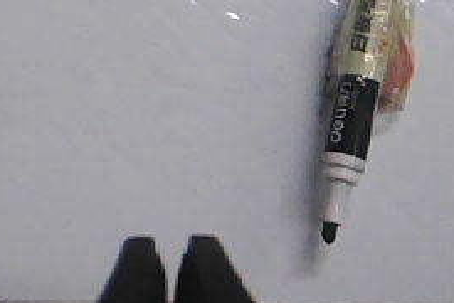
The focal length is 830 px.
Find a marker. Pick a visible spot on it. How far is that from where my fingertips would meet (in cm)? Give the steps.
Where the fingertips would meet: pixel (168, 296), depth ≈ 11.6 cm
Marker: pixel (365, 34), depth ≈ 29.0 cm
Forward = object depth - fingertip depth = 29.0 - 11.6 = 17.4 cm
Right of the fingertips ≈ 6.8 cm
Down from the fingertips ≈ -4.2 cm
Total distance = √(forward² + right² + down²) = √(17.4² + 6.8² + (-4.2)²) = 19.1 cm
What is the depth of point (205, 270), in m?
0.101
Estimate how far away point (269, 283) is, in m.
0.285
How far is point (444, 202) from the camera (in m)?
0.297
